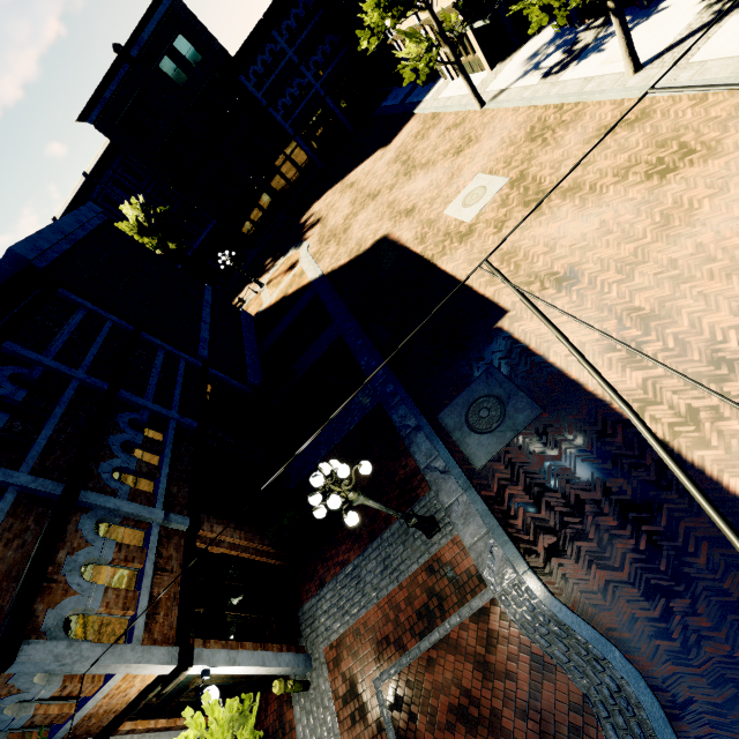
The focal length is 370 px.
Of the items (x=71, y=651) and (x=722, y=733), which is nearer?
(x=722, y=733)

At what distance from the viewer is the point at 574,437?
7582 millimetres

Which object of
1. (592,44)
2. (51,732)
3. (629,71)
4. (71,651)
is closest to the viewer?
(71,651)

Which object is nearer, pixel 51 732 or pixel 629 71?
pixel 51 732

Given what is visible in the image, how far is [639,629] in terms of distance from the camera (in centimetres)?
560

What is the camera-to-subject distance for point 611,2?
34.1 feet

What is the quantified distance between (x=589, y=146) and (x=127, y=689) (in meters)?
18.0

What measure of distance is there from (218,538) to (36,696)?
4097 mm

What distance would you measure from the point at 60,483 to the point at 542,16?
1690 centimetres

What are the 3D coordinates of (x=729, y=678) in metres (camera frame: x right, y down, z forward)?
(4.70, 4.04, 4.83)

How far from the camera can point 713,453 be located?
6.02 metres

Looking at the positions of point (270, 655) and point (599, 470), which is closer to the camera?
point (599, 470)

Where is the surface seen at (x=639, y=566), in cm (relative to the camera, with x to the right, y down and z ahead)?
(434, 317, 595)

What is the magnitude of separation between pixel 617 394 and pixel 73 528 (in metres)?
9.71

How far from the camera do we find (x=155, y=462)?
10500 mm

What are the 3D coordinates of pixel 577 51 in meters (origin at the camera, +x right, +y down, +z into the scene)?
(8.09, -12.34, 14.34)

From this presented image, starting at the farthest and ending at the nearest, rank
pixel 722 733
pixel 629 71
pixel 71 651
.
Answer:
pixel 629 71
pixel 71 651
pixel 722 733

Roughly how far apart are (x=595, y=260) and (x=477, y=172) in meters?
8.06

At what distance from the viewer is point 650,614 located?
5594 mm

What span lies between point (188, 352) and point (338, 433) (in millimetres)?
8393

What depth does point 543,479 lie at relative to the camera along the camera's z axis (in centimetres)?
758

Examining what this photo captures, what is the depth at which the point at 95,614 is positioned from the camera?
6.87 metres

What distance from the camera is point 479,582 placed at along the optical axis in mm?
7328
